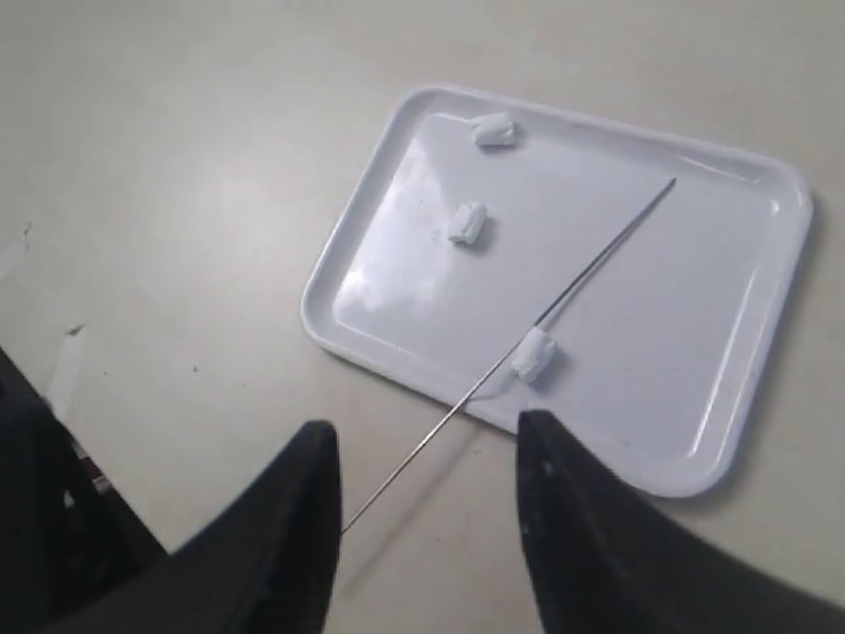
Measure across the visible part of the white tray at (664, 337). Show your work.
Physical span: about 26.6 cm
Edge pixels: (348, 204), (770, 345)
Apparent span = sqrt((770 - 348)^2 + (345 - 204)^2) = 445 px
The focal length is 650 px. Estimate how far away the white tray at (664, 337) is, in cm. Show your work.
Distance = focal length * physical span / apparent span = 650 * 26.6 / 445 = 38.9 cm
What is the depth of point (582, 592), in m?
0.081
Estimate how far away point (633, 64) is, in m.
0.428
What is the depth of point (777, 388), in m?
0.342
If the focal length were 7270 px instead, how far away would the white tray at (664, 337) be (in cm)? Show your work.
Distance = focal length * physical span / apparent span = 7270 * 26.6 / 445 = 434.6 cm
